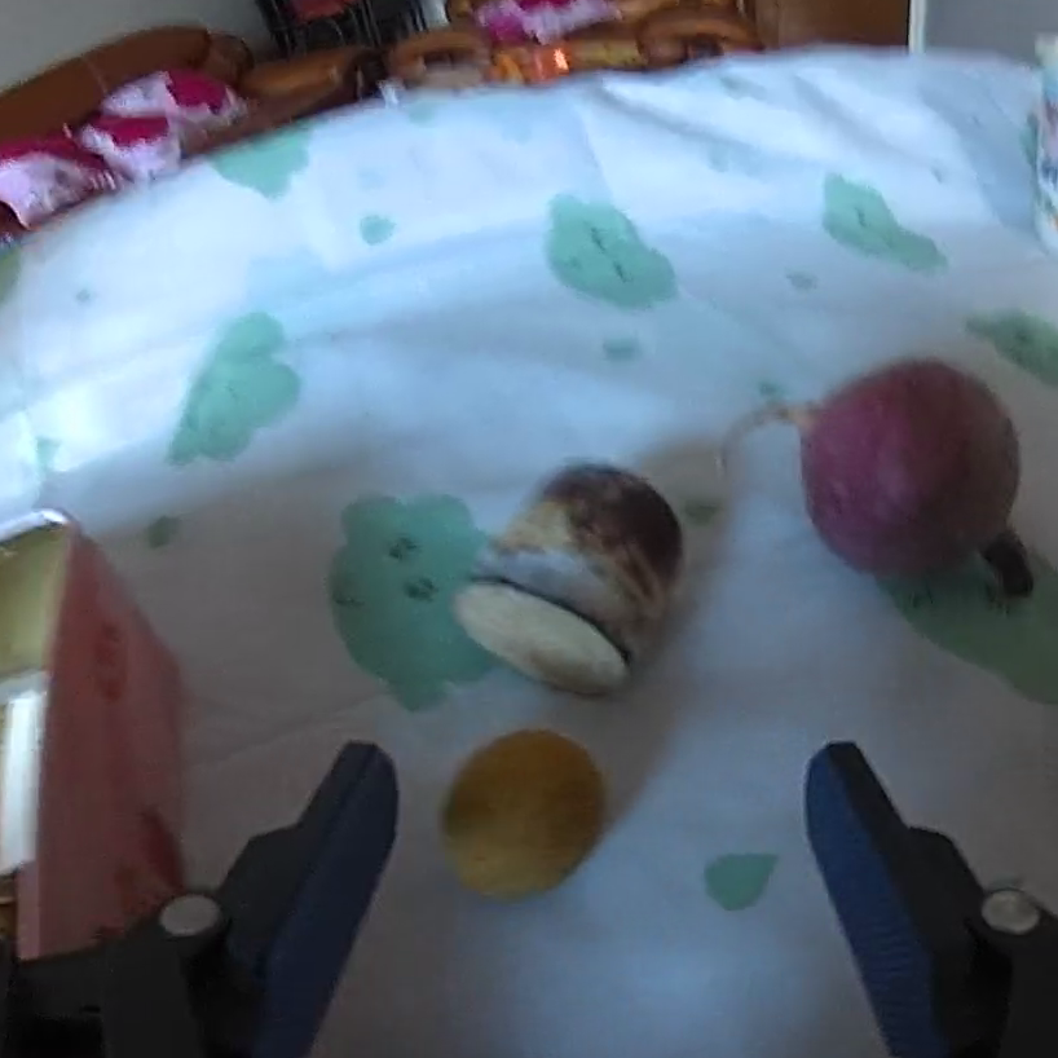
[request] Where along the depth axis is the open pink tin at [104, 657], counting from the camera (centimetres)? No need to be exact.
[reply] Looks like 13 cm.
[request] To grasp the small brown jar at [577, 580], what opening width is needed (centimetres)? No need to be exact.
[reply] Roughly 3 cm.
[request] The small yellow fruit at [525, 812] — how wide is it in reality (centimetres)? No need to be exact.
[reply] 3 cm wide.
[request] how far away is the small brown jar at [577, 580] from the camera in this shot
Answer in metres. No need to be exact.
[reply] Estimated at 0.14 m.
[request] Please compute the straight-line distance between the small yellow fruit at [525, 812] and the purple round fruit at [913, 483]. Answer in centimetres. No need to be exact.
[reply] I'd say 10 cm.
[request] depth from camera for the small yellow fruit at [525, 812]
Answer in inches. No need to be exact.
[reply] Roughly 5 in from the viewpoint.
